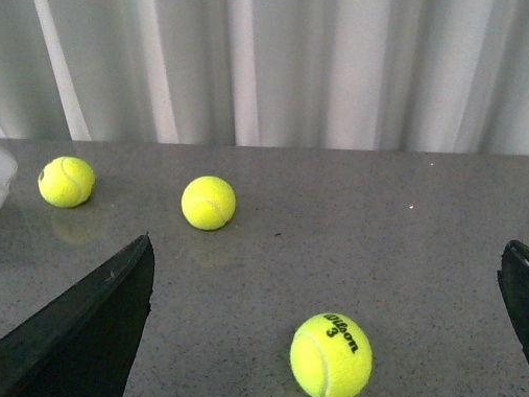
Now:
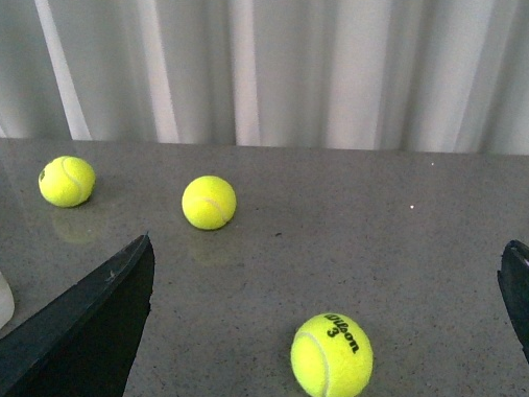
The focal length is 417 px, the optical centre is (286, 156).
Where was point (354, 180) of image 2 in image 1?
[353, 180]
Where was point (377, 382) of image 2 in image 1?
[376, 382]
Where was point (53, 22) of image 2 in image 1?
[53, 23]
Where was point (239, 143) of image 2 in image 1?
[238, 144]
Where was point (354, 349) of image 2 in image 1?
[353, 349]
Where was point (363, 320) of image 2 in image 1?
[362, 320]
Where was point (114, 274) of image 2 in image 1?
on the gripper
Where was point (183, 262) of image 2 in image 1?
[182, 263]
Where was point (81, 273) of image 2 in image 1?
[81, 273]
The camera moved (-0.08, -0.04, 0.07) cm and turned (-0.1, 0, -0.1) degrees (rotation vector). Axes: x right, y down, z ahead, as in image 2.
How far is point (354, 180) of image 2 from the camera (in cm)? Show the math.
Same point in image 1: (353, 180)
Lens distortion: small
Without the rotation = (353, 180) rotated by (0.1, 0, 0.1) degrees = (353, 179)
Parallax in x = 353 - 354 = -1 px, too small to triangulate
Depth by eye ≈ 64.6 cm
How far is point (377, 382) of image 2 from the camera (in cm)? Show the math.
Same point in image 1: (376, 382)
Lens distortion: small
Without the rotation = (376, 382) rotated by (0.1, 0, 0.1) degrees = (376, 381)
Parallax in x = 376 - 377 = -1 px, too small to triangulate
Depth by eye ≈ 35.9 cm
